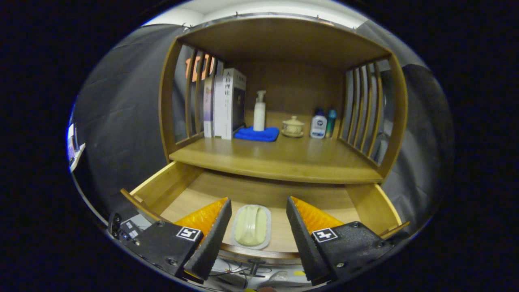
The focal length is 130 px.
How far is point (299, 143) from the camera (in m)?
0.41
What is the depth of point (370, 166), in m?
0.26
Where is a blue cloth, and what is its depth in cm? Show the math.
Position in the image: (267, 136)
Edge pixels: (234, 134), (278, 134)
Span in pixels = 278 - 234 = 44 px
Physical span ≈ 14.3 cm
Distance from the camera = focal length · physical span / span in pixels = 130 · 14.3 / 44 = 42.2 cm
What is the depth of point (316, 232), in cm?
6.6
